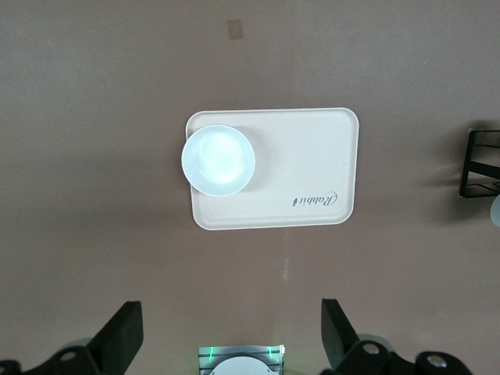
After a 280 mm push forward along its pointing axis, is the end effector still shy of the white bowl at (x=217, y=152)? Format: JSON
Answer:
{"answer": true}
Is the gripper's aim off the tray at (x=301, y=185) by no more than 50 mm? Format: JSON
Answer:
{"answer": false}
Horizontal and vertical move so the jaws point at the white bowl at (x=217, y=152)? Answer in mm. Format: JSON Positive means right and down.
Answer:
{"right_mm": -51, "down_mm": -96}
